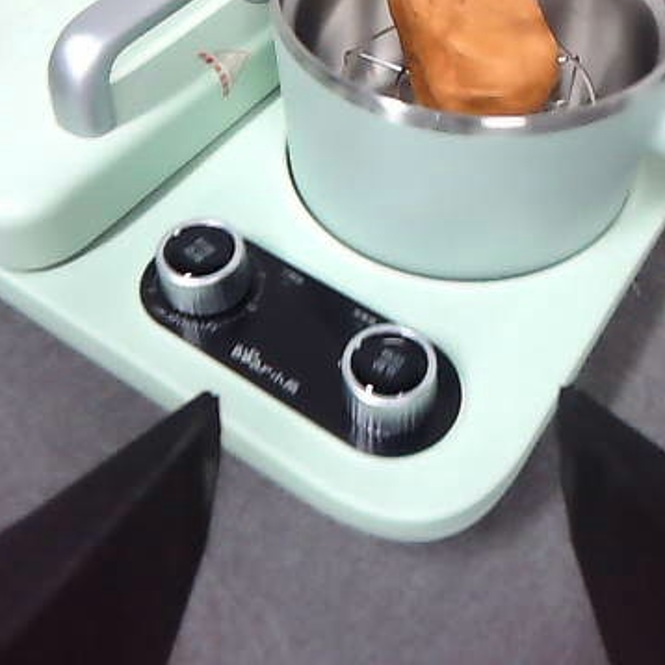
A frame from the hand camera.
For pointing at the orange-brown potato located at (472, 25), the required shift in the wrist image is up.
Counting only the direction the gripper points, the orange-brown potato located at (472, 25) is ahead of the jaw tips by 8 in.
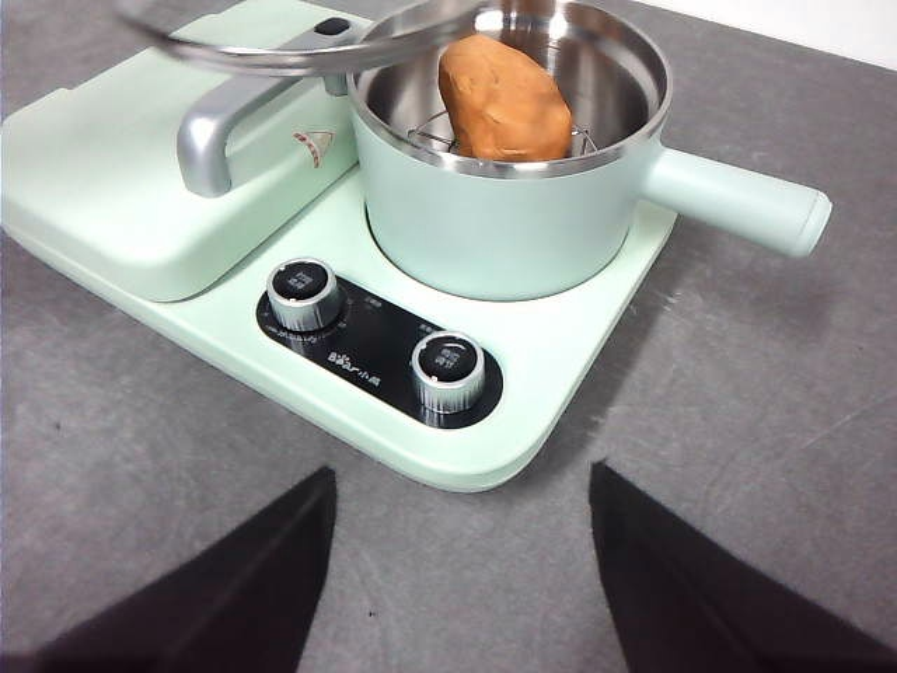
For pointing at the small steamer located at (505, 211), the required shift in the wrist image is up.
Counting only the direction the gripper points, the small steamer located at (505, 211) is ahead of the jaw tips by 7 in.
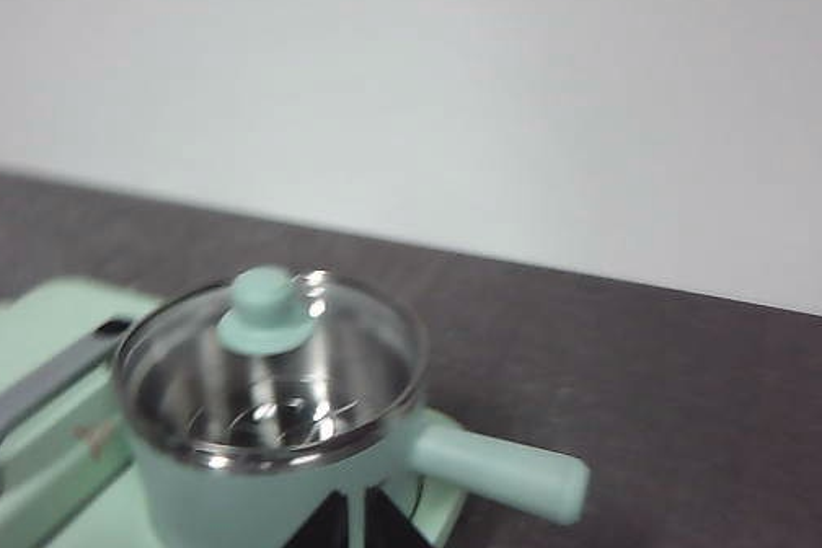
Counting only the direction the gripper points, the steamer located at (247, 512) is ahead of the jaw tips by 7 in.
